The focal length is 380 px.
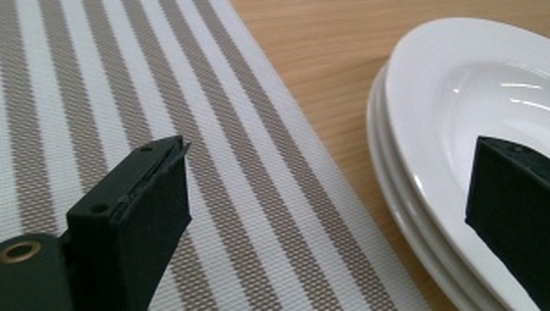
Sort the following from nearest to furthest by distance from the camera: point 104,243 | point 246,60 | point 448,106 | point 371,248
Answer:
1. point 104,243
2. point 371,248
3. point 448,106
4. point 246,60

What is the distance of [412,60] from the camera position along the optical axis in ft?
0.610

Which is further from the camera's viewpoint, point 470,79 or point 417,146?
point 470,79

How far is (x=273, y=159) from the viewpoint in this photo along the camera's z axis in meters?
0.194

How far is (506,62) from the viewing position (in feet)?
0.713

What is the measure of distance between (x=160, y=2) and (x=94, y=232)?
0.223 meters

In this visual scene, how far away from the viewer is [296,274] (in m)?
0.161

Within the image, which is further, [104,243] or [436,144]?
[436,144]

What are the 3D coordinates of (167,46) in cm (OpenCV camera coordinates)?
(-6.3, -6.5, 22.7)

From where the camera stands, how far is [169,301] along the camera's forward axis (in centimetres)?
14.5

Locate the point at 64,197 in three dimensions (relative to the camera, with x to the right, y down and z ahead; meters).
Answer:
(-0.085, 0.017, 0.160)

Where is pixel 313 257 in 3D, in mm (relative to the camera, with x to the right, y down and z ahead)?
(17, 44, 168)

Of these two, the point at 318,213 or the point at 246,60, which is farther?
the point at 246,60

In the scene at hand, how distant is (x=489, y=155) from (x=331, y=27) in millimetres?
216

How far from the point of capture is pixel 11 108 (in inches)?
7.06

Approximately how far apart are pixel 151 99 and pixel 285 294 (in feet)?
0.386

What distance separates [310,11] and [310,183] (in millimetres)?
158

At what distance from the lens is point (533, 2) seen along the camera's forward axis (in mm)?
407

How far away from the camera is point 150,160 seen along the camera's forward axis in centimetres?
8.3

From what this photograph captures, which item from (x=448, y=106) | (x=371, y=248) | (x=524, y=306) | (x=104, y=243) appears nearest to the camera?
(x=104, y=243)

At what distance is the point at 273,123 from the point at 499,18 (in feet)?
0.977

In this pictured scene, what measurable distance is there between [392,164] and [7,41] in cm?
20.3

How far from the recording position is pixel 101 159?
17.4 centimetres
